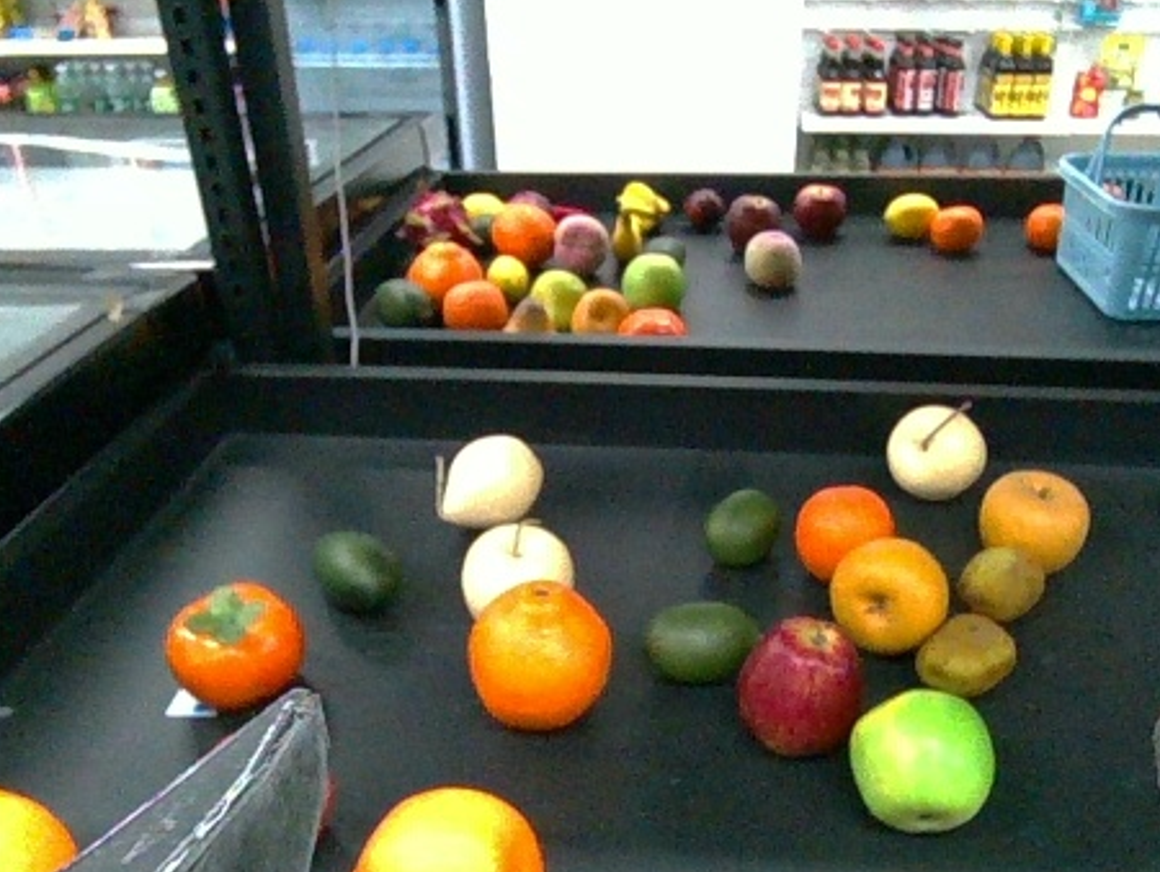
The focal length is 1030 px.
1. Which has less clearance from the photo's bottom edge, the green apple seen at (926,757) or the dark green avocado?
the green apple
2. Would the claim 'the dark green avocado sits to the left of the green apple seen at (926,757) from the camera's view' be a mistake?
no
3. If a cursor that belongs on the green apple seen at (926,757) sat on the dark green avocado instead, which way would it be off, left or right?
left
